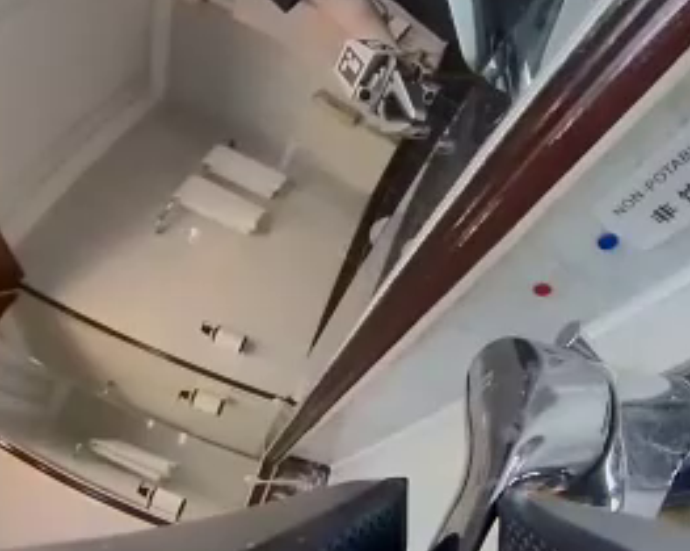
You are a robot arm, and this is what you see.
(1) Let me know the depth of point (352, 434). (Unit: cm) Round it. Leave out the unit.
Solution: 54
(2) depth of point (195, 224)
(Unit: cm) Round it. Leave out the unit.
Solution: 156
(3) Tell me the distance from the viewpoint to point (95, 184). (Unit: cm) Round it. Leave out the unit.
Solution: 153
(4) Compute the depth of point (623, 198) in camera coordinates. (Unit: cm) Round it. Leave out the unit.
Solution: 14
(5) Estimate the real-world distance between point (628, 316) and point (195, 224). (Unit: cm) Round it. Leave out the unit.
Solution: 158
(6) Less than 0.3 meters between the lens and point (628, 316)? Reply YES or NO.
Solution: YES
